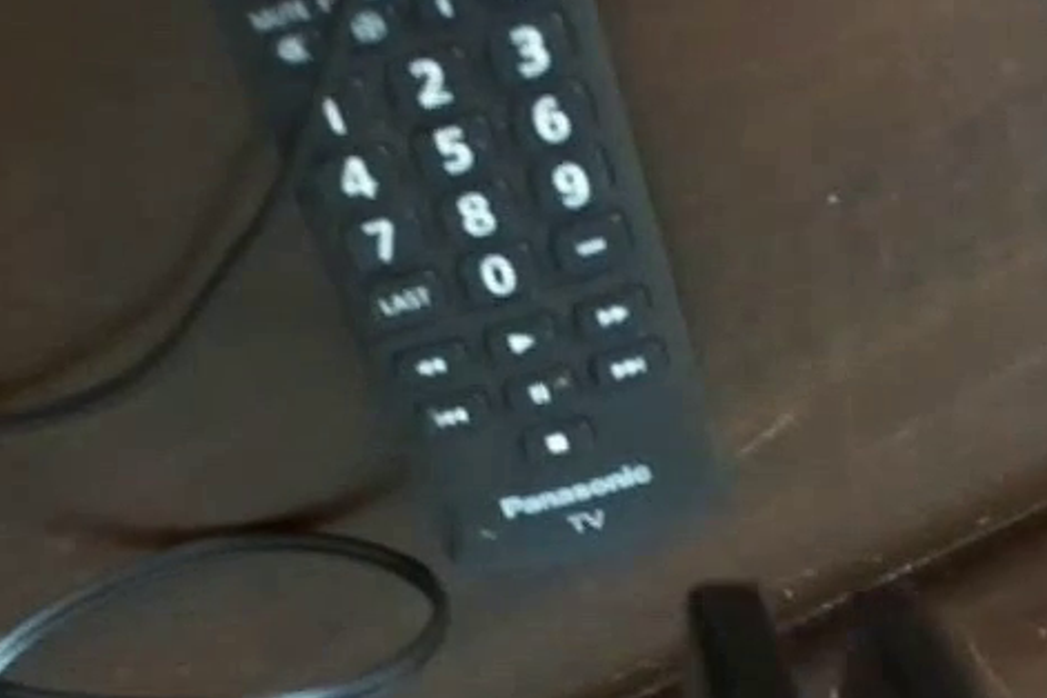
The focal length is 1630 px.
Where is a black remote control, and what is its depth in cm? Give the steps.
Position in the image: (476, 187)
Edges: (305, 146), (606, 43)
Span in pixels = √((606 − 305)² + (146 − 43)²) = 318 px
Actual span ≈ 4.4 cm
Distance from the camera = focal length × actual span / span in pixels = 1630 × 4.4 / 318 = 22.6 cm
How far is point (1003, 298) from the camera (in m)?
0.28
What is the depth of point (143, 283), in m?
0.27
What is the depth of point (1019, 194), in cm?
26.9
